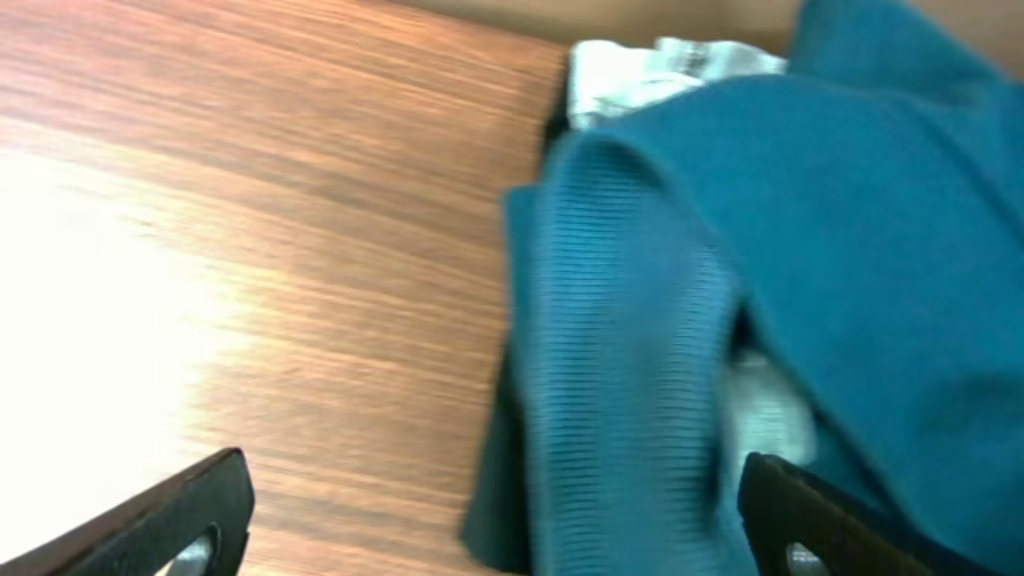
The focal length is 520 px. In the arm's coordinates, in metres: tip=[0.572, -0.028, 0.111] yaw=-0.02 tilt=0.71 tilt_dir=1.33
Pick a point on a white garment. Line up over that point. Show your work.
White garment: pixel (624, 79)
Where the gripper would land: (452, 450)
Gap right in the picture ≈ 0.061 m
Gap up in the picture ≈ 0.145 m
Picture right, in the arm's axes = (cos(yaw), sin(yaw)) = (cos(-0.02), sin(-0.02)) = (1.000, -0.020)
Picture up, in the arm's axes = (-sin(yaw), cos(yaw)) = (0.020, 1.000)
Move = gap right · picture right + gap up · picture up = 0.061 · (1.000, -0.020) + 0.145 · (0.020, 1.000) = (0.064, 0.144) m
Goal = tip + move = (0.572, -0.028) + (0.064, 0.144) = (0.636, 0.116) m
Distance to move = √(0.064² + 0.144²) = 0.158 m
Lined up to begin with (within 0.02 m)? 0.158 ≥ 0.02, so no
